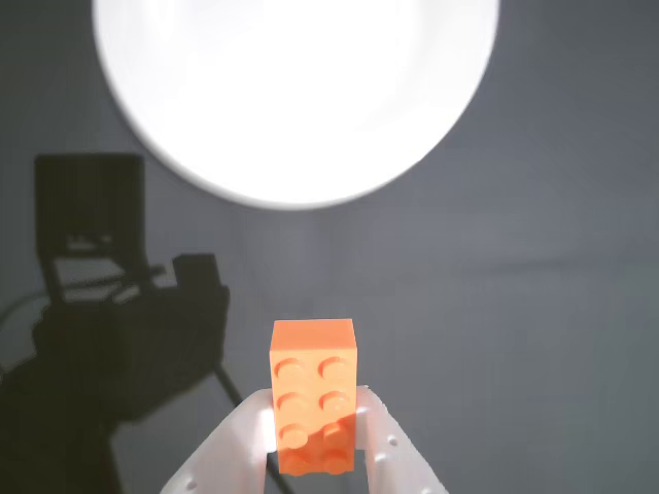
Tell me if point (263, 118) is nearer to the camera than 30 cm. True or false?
True
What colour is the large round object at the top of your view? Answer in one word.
White
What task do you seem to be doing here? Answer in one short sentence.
I seem to be moving a toy brick to a white dish.
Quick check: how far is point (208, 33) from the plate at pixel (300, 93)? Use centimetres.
5.9 cm
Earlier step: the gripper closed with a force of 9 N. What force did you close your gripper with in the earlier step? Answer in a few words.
9 N
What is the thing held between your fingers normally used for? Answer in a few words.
Building toy models
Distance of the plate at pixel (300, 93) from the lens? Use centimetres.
19.0 cm
